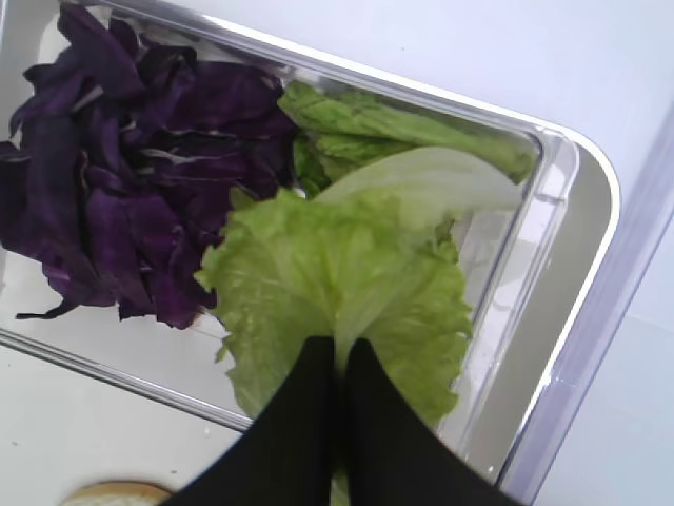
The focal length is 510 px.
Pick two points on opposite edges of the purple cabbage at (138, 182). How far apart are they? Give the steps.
Real span ≈ 11.7 cm
Opposite edges: (95, 305), (186, 47)
Apparent span = √((186 − 95)² + (305 − 47)²) = 274 px
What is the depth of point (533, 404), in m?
0.221
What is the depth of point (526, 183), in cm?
16.2
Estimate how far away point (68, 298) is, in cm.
22.4
